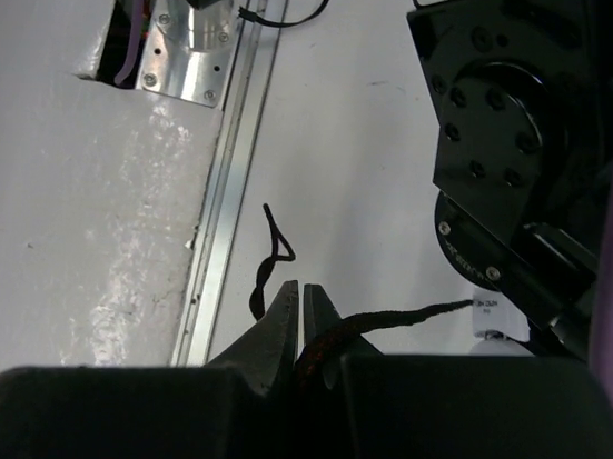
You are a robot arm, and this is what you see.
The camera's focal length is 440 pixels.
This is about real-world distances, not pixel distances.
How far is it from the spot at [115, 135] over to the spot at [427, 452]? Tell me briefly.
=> Estimated: 458 millimeters.
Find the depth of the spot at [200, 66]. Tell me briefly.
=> Maybe 437 millimeters.
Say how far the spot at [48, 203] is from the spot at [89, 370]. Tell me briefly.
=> That's roughly 447 millimeters.
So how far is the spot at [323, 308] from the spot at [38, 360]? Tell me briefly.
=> About 412 millimeters apart.
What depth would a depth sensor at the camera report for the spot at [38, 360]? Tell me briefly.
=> Looks like 416 millimeters.
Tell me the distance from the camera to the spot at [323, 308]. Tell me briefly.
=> Roughly 115 millimeters.
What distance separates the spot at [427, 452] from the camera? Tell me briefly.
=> It's roughly 30 millimeters from the lens.
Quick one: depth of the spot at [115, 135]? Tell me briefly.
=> Estimated at 428 millimeters.
